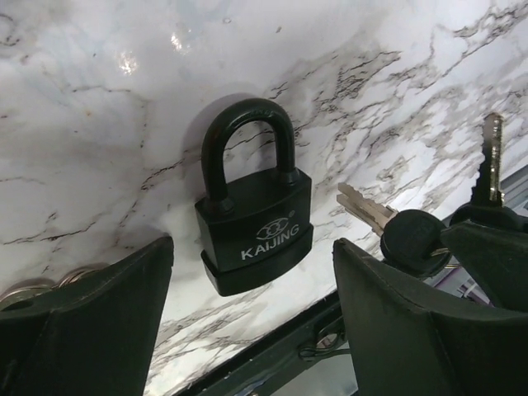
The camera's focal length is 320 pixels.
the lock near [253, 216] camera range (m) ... 0.133
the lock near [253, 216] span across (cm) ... 5.1
